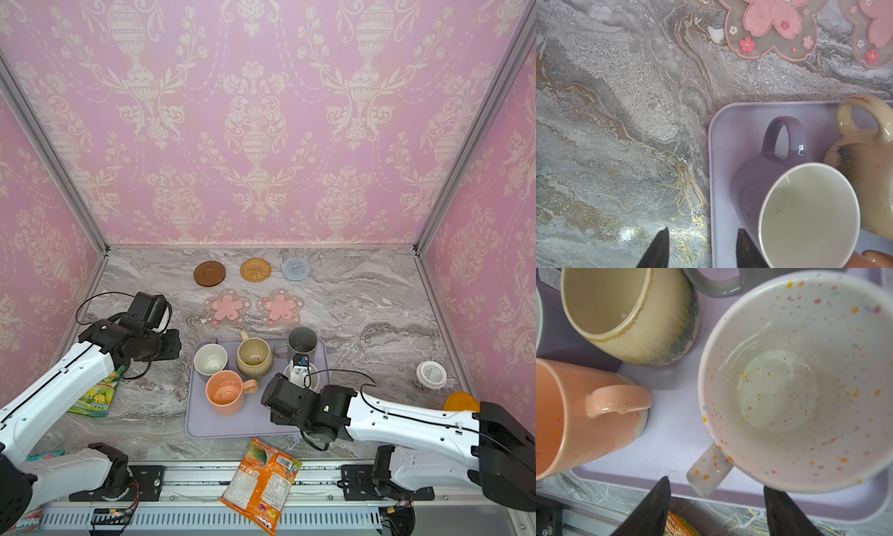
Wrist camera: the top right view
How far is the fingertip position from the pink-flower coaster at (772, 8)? 25.1 cm
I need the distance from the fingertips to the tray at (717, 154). 13.1 cm
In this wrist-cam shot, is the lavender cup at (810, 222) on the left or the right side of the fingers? right
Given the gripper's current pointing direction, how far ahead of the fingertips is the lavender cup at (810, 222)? 6.8 cm
